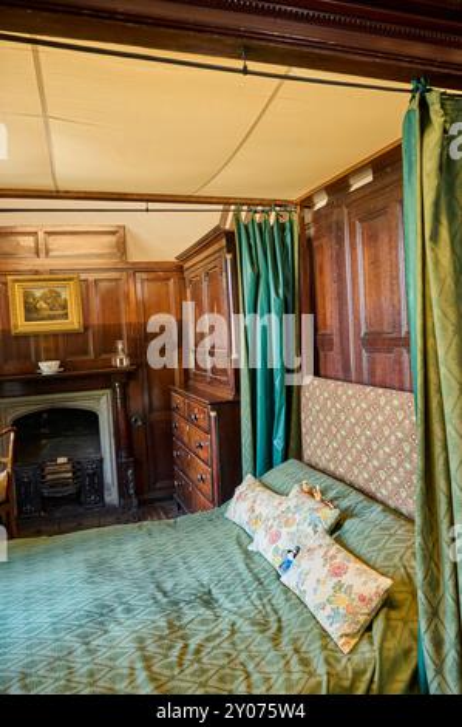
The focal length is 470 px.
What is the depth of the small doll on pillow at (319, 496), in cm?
227.3
